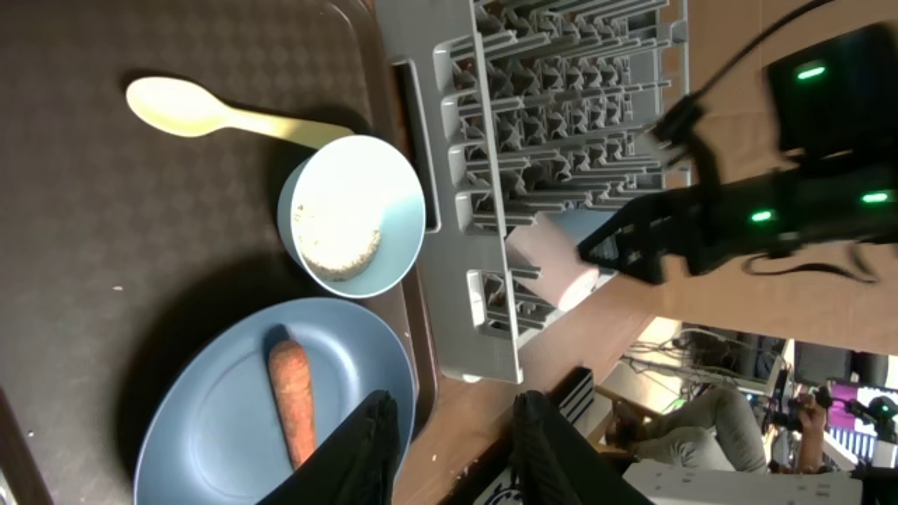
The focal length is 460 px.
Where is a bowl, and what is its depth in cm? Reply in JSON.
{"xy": [359, 176], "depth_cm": 36.8}
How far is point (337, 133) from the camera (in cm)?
35.9
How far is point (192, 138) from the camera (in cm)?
29.1
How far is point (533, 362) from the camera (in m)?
0.618
